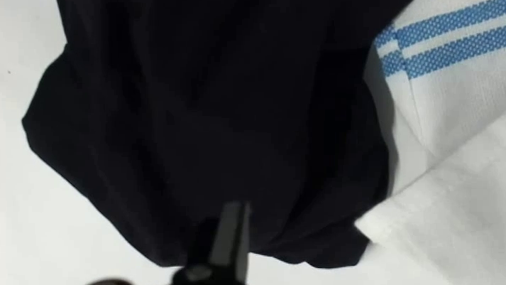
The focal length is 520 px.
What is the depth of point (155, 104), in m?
0.23
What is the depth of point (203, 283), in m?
0.11
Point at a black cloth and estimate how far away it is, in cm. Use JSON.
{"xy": [202, 108], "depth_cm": 22.7}
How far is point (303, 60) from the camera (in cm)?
22.8
